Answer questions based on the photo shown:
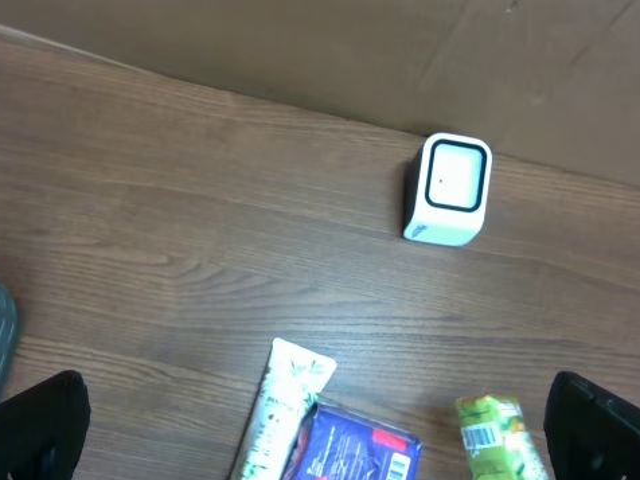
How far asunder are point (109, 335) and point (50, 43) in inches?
16.83

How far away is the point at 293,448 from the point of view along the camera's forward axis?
0.446 m

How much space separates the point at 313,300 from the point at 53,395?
0.464 m

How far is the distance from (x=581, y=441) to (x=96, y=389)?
507 mm

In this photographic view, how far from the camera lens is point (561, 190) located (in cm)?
65.5

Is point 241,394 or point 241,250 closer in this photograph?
point 241,394

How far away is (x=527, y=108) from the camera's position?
0.565 m

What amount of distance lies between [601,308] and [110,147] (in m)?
0.696

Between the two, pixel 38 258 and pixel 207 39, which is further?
pixel 207 39

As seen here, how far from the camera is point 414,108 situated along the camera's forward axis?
0.603 m

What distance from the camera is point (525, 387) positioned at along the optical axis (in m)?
0.546

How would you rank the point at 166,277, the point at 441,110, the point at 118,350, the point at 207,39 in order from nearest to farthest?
the point at 118,350 < the point at 166,277 < the point at 207,39 < the point at 441,110

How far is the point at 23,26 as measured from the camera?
1.968 feet

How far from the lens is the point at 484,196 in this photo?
0.545 metres

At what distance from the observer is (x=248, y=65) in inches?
23.07

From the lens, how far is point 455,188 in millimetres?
540

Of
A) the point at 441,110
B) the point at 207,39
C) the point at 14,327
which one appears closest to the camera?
the point at 14,327

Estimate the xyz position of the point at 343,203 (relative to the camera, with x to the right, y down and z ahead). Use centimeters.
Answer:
(3.1, -4.9, 59.2)

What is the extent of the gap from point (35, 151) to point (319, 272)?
15.61 inches

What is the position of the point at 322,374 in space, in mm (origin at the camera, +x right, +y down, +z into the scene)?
(2, 151, 490)

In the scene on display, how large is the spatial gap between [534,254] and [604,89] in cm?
22.2

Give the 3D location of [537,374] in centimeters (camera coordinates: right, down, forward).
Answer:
(27.5, 17.0, 55.5)

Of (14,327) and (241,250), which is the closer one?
(14,327)
